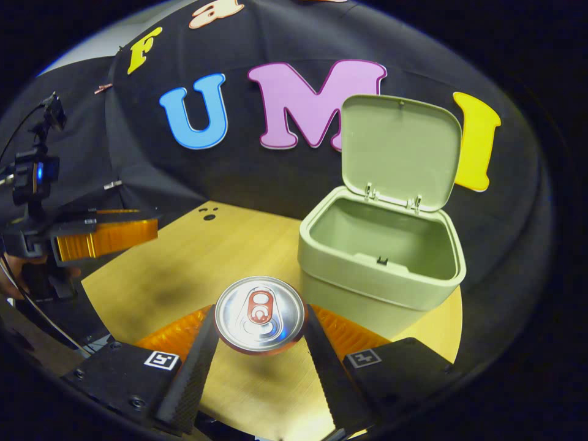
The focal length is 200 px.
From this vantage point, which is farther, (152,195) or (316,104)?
(152,195)

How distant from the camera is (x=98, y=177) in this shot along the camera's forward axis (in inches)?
19.95

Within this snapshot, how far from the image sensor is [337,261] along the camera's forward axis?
17.5 cm

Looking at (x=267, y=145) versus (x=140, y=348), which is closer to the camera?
(x=140, y=348)

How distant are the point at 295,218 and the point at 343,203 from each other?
1.372 ft

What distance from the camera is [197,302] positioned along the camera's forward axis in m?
0.39

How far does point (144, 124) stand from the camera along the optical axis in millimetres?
528

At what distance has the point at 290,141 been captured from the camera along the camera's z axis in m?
0.50

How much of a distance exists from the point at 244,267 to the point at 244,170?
0.37 m

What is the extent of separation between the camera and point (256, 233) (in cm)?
67.0

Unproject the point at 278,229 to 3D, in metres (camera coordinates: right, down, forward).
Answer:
(-0.055, 0.036, 0.692)

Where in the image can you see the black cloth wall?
[259, 172]

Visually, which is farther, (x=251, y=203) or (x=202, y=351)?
(x=251, y=203)

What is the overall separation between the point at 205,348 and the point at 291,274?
1.402ft

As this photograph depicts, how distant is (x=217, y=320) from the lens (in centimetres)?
10.6

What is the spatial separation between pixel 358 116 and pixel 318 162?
26.7 centimetres

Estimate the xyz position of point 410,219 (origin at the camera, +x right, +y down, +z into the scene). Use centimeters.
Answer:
(20.3, -0.4, 29.7)

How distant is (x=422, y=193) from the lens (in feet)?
0.87
